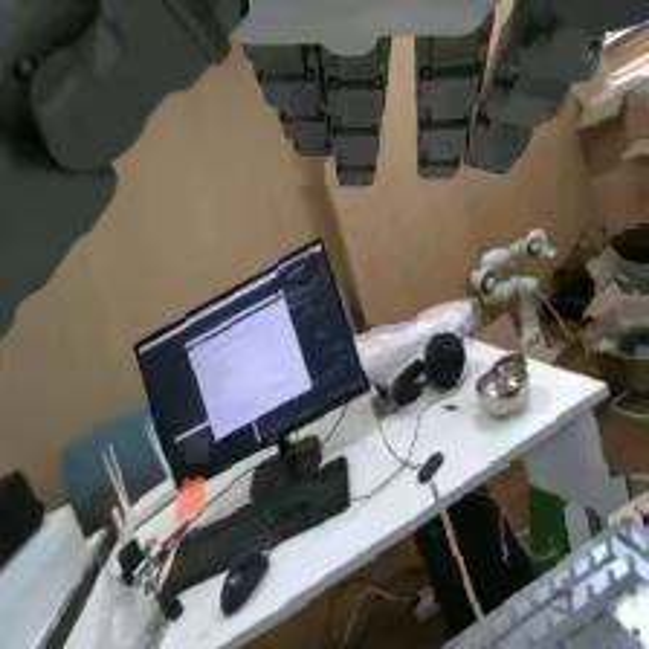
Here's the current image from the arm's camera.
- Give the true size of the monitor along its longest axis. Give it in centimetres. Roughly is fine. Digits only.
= 54
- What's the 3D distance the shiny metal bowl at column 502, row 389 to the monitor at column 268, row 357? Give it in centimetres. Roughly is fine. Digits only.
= 57
